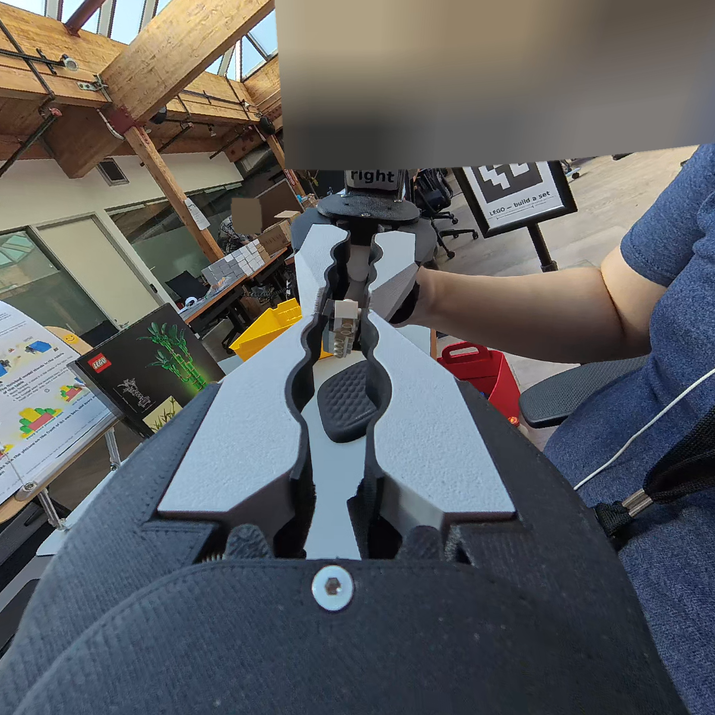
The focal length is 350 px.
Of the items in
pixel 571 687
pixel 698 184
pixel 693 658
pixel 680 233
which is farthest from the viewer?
pixel 680 233

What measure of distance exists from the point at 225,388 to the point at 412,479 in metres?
0.05

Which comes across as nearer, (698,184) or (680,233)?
(698,184)

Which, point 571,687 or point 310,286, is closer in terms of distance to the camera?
point 571,687

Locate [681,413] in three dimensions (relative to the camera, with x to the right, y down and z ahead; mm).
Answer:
(185, 32, 210)

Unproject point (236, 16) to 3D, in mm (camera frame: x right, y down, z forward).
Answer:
(-1292, -3592, 3486)

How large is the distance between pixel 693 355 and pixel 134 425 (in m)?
0.72

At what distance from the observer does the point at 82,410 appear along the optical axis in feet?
2.07

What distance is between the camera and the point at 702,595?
165 millimetres

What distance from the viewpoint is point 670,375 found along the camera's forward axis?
0.751 ft

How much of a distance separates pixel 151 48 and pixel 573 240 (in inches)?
191.00

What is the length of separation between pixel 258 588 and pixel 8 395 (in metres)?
0.78

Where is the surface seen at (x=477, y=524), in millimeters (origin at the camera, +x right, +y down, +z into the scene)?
(21, 30, 64)

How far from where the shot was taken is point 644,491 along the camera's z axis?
18.4 cm

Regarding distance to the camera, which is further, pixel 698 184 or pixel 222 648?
pixel 698 184

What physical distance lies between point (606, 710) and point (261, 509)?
5.4cm

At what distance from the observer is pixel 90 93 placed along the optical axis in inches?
148.42

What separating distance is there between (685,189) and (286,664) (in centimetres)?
36.6

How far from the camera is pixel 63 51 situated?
3.62m

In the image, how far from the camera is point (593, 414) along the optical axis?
27.4cm

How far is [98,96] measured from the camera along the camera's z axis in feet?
12.66

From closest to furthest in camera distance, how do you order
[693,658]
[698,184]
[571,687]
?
[571,687]
[693,658]
[698,184]

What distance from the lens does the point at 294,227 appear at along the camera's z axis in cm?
21.9
